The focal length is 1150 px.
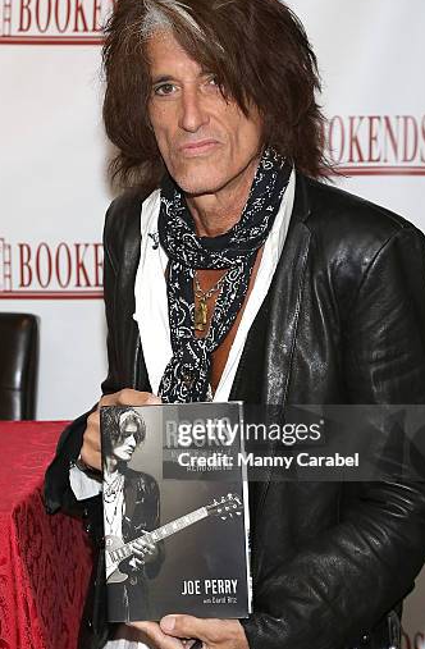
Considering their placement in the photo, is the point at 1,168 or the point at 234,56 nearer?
the point at 234,56

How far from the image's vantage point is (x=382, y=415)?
154 centimetres

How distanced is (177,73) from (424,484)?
693 millimetres

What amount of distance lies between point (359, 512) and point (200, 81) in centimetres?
67

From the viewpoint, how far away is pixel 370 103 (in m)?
3.05

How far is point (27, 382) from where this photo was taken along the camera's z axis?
3014 millimetres

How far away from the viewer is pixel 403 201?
3076 millimetres

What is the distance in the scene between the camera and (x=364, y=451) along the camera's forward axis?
1.58 metres

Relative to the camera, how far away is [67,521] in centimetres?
191

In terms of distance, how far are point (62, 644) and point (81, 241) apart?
5.27 feet

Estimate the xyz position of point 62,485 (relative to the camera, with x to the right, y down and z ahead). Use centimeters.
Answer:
(-23, 25, 177)

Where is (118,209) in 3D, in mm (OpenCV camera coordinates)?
(-161, -197, 1971)

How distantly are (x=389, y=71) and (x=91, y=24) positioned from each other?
817 millimetres

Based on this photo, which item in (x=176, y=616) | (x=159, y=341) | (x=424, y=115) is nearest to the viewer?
(x=176, y=616)

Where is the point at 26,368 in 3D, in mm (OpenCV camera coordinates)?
(-486, 114, 3018)

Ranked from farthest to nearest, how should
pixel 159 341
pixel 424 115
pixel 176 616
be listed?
1. pixel 424 115
2. pixel 159 341
3. pixel 176 616

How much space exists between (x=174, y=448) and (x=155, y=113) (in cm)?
61

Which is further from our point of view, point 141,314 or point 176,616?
point 141,314

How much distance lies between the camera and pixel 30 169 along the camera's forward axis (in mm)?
3192

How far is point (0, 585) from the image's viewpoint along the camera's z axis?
1.64m

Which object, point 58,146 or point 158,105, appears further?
point 58,146

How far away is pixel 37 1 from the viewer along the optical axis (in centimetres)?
313

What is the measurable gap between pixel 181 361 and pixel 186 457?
1.11 ft
